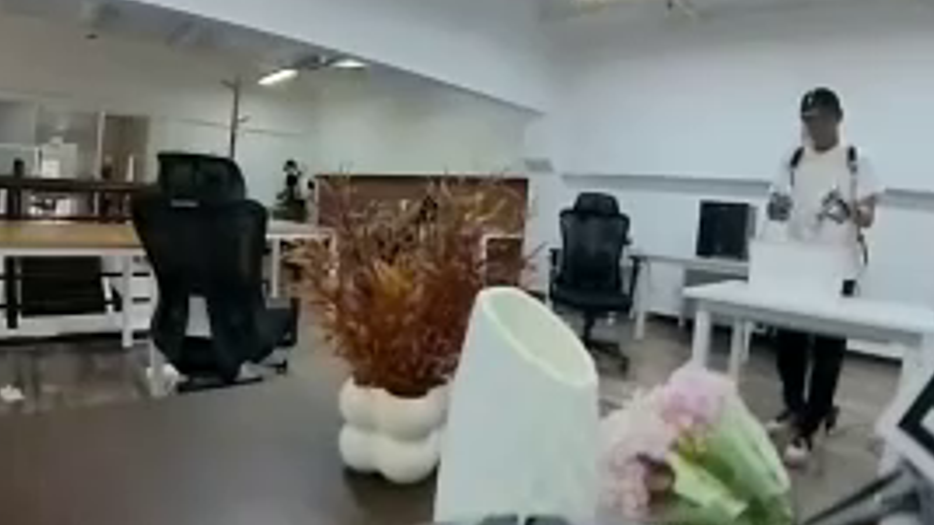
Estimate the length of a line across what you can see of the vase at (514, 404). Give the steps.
True size ≈ 6.1 cm
Endpoints: (453, 404), (596, 404)
Apparent size = 596 - 453 = 143 px
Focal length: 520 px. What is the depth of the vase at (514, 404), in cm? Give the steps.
Depth = focal length * true size / apparent size = 520 * 6.1 / 143 = 22.2 cm
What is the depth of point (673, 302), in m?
4.654
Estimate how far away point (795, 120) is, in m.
3.963
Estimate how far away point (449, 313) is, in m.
0.427
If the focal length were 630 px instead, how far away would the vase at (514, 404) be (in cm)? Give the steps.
Depth = focal length * true size / apparent size = 630 * 6.1 / 143 = 26.9 cm
